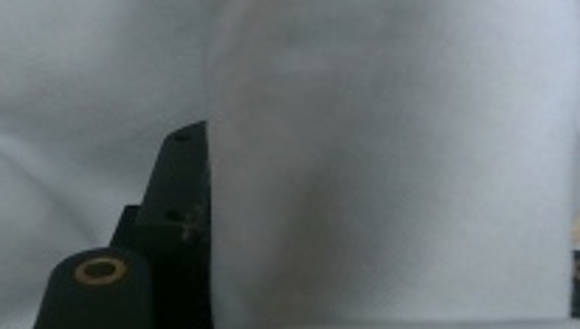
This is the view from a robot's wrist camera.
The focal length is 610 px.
the cloth at (392, 52) / the point at (485, 57) distance (centimeters) = 1.0
the cloth at (392, 52) depth (centimeters) = 6.5
lens-to-point at (412, 291) distance (centimeters) = 6.2
d(the point at (184, 313), the point at (412, 291)) (centimeters) = 3.3
the point at (240, 203) observed depth (centimeters) = 7.2
